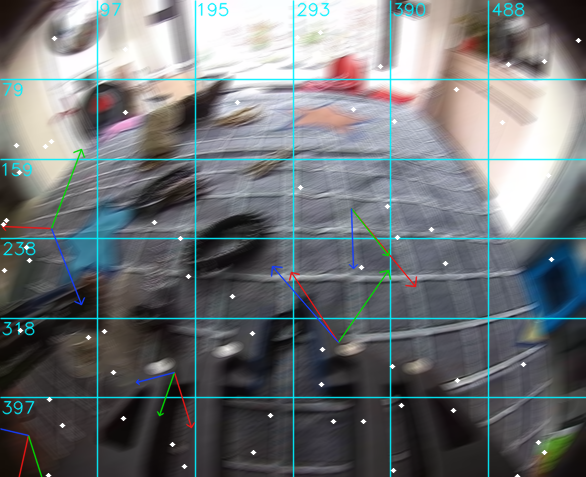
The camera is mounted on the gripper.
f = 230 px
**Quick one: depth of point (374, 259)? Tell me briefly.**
About 14.9 centimeters from the camera.

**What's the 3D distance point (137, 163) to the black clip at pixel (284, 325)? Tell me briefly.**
Close to 28.8 centimeters.

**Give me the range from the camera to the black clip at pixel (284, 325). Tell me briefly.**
Somewhere near 12.3 centimeters.

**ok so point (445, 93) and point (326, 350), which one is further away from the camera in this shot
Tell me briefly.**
Point (445, 93).

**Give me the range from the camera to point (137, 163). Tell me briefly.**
Depth: 24.4 centimeters.

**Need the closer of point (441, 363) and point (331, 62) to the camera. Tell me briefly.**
Point (441, 363) sits closer.

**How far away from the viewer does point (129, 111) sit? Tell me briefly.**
Close to 120.4 centimeters.

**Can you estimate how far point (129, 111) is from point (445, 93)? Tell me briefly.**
253.4 centimeters

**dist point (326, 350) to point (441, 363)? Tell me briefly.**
Somewhere around 9.3 centimeters.

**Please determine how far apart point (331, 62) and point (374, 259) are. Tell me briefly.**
approx 182.7 centimeters

